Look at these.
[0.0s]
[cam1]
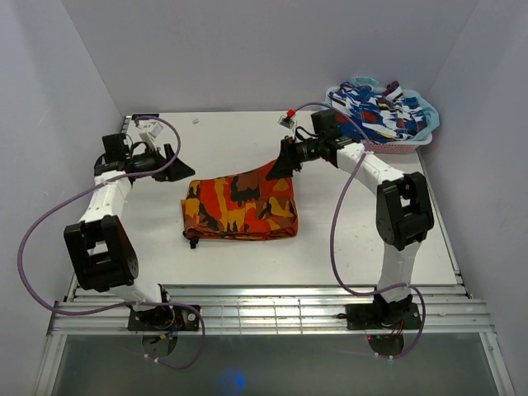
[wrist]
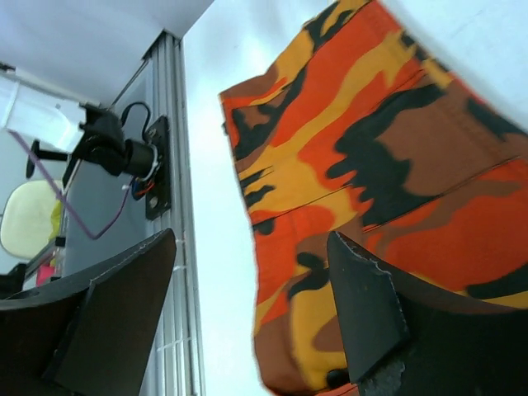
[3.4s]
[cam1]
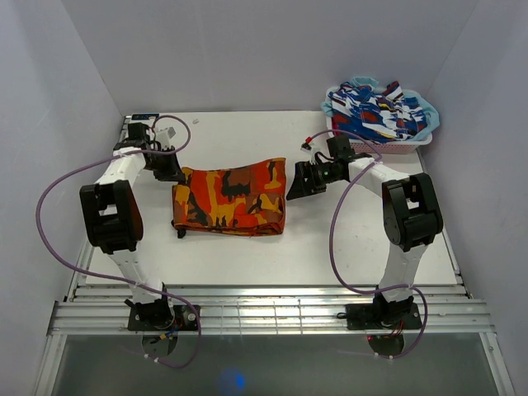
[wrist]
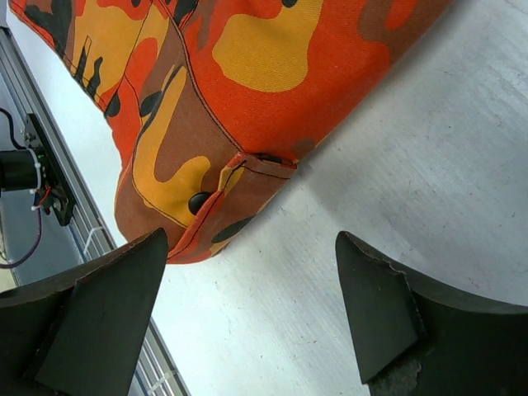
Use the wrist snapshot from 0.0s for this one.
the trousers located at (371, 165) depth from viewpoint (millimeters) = 265
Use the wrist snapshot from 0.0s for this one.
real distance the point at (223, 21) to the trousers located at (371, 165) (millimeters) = 436
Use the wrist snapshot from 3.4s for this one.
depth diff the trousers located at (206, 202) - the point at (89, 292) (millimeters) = 88
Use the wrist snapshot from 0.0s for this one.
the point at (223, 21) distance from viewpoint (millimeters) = 555
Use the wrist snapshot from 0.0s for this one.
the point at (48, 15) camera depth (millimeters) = 628
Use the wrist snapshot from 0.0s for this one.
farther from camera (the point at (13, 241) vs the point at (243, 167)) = point at (13, 241)
